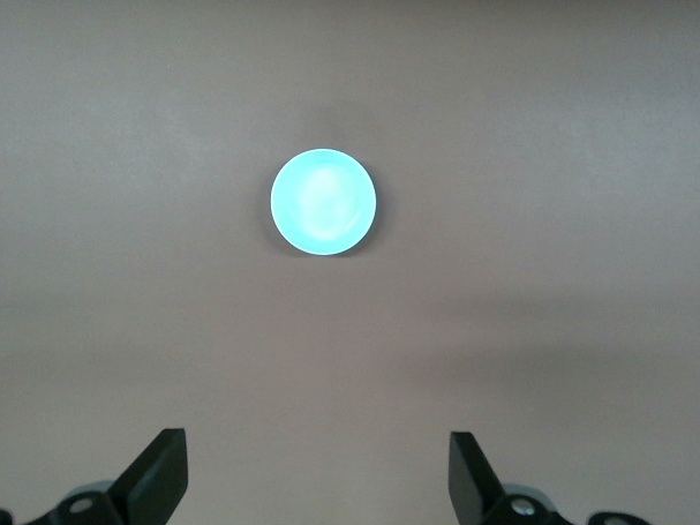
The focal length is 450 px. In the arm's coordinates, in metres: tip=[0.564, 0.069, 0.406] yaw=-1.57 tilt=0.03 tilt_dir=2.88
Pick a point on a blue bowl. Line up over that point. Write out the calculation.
Blue bowl: pixel (323, 203)
Where the gripper would land: (343, 279)
Offset right in the picture ~ -0.023 m
Offset up in the picture ~ 0.094 m
Picture right, in the arm's axes = (cos(yaw), sin(yaw)) = (cos(-1.57), sin(-1.57)) = (0.001, -1.000)
Picture up, in the arm's axes = (-sin(yaw), cos(yaw)) = (1.000, 0.001)
Move = offset right * picture right + offset up * picture up = -0.023 * (0.001, -1.000) + 0.094 * (1.000, 0.001) = (0.094, 0.023) m
New position = tip + move = (0.564, 0.069) + (0.094, 0.023) = (0.658, 0.092) m
Length of the move = sqrt(0.094**2 + 0.023**2) = 0.097 m
Lined up before the move (within 0.02 m)? 0.097 >= 0.02, so no
